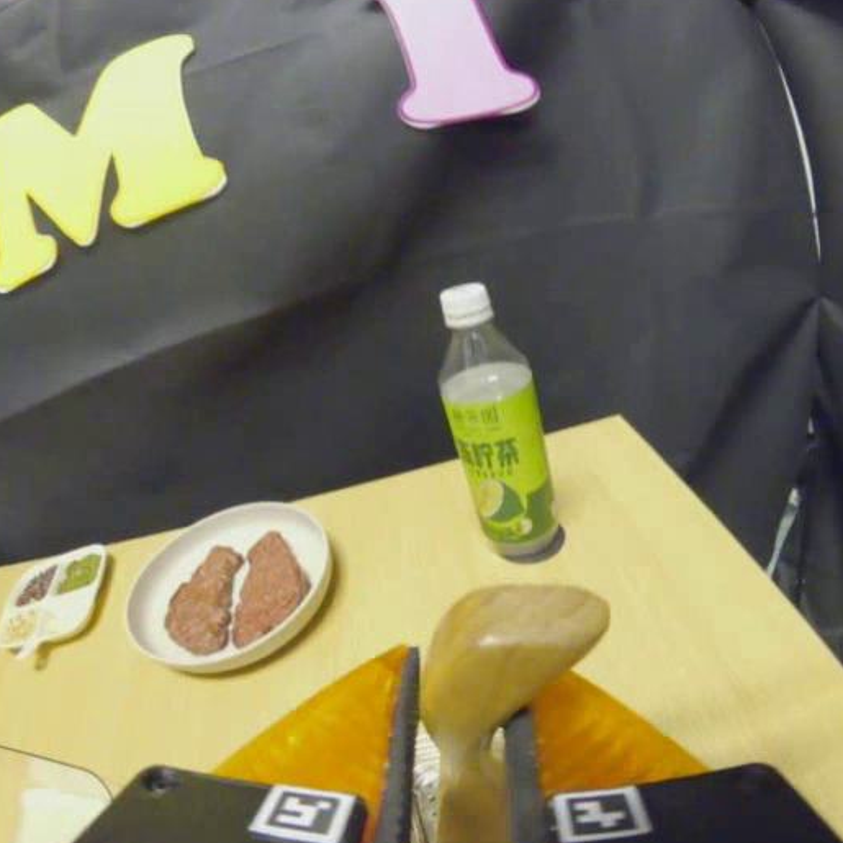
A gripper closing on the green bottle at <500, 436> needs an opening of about six centimetres.
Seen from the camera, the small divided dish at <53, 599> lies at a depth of forty-three centimetres.
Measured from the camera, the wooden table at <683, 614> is thirty centimetres away.
